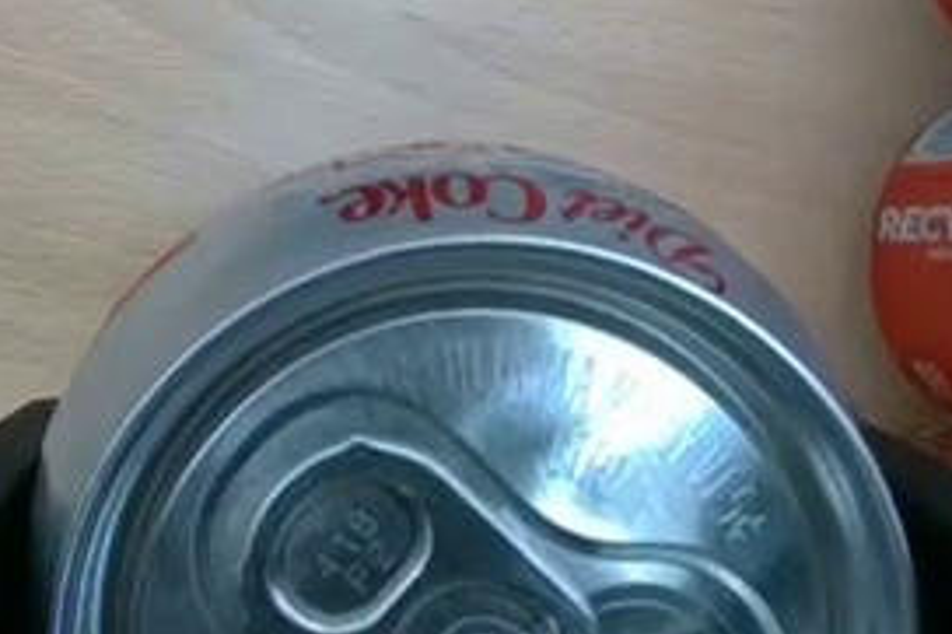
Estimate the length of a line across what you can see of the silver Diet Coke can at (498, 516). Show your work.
Actual size: about 6.1 cm
Endpoints: (36, 516), (897, 516)
Size in pixels = 897 - 36 = 861 px
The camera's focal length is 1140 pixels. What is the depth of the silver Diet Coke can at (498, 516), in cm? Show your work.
Depth = focal length * actual size / size in pixels = 1140 * 6.1 / 861 = 8.1 cm
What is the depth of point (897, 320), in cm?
20.9
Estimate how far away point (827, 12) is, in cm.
21.7
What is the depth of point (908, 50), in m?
0.22
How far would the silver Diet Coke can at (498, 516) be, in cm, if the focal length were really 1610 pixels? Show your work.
Depth = focal length * actual size / size in pixels = 1610 * 6.1 / 861 = 11.4 cm
